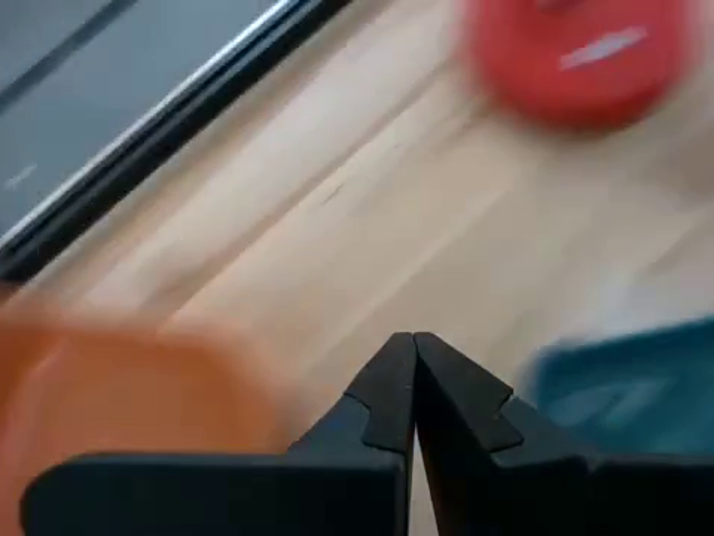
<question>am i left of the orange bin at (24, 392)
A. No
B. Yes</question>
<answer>A</answer>
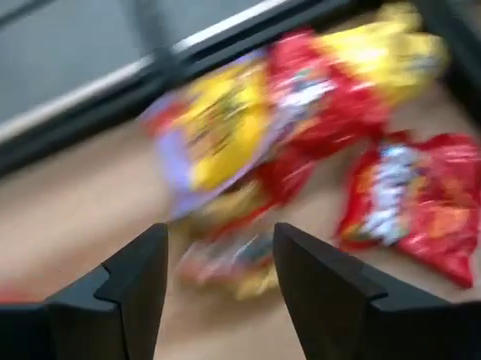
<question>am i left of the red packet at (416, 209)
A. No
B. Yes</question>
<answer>B</answer>
